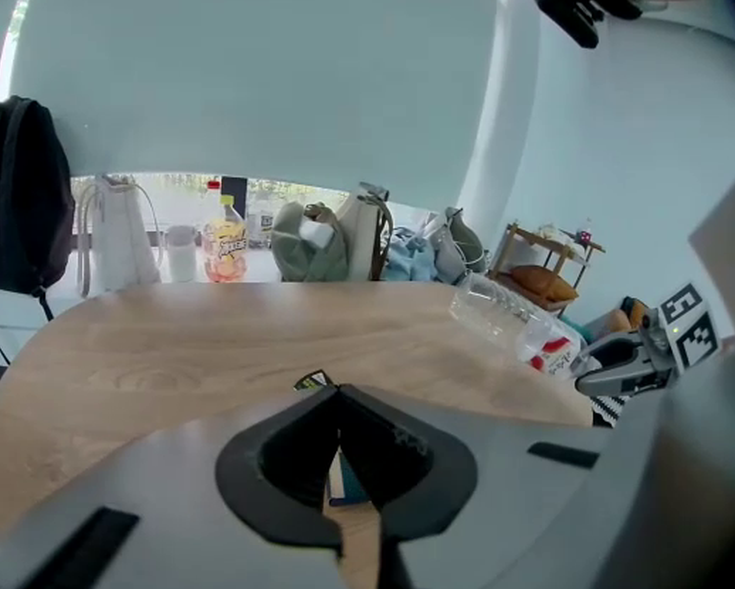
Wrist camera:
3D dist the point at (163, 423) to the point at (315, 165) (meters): 0.655
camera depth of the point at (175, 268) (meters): 0.365
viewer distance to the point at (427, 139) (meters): 0.668
